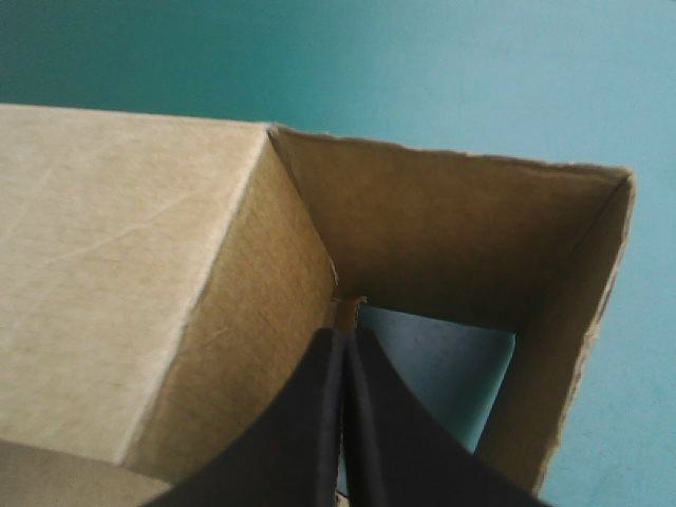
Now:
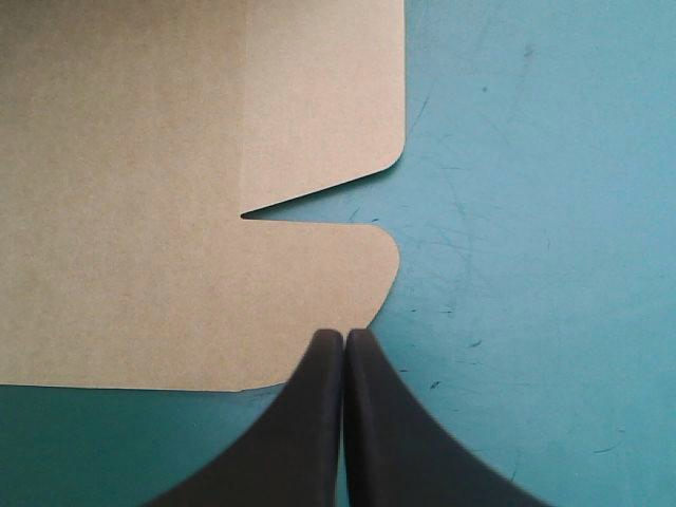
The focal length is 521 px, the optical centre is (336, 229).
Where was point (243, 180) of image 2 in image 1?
out of view
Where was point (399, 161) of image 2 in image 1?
out of view
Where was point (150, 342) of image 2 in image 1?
out of view
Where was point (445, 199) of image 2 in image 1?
out of view
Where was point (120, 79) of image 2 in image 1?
out of view
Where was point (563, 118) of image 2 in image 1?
out of view
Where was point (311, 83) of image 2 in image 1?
out of view
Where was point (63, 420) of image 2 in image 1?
out of view
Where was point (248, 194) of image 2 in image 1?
out of view
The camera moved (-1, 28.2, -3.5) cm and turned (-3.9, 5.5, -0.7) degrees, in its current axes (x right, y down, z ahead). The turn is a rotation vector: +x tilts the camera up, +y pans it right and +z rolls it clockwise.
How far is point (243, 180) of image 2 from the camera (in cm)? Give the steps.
Match in image 1: out of view, so can't triangulate
Depth by eye ≈ 32.5 cm
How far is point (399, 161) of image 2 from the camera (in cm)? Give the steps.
Match in image 1: out of view, so can't triangulate
Depth by eye ≈ 32.2 cm
